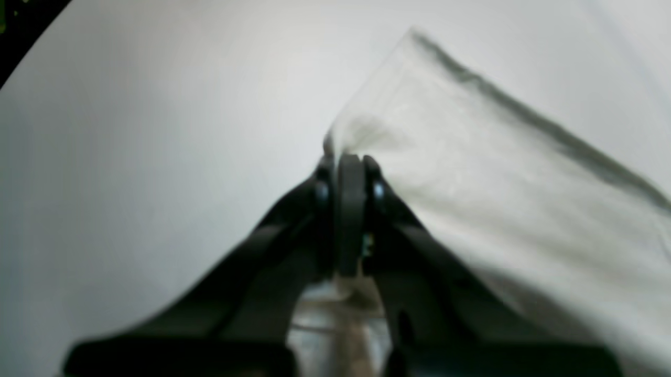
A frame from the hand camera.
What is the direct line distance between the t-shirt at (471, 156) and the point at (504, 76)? roughly 0.071 m
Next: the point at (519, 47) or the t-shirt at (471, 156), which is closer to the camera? the t-shirt at (471, 156)
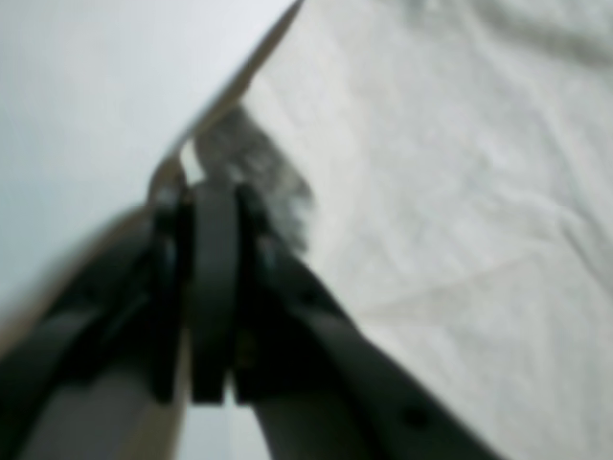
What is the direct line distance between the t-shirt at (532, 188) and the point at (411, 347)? roughly 0.069 m
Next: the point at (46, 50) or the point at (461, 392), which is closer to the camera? the point at (46, 50)
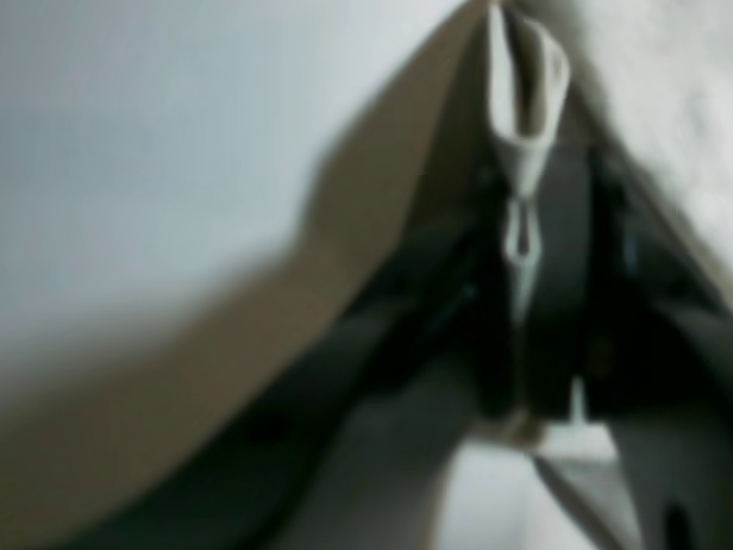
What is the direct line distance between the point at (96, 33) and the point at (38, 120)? roughly 0.019 m
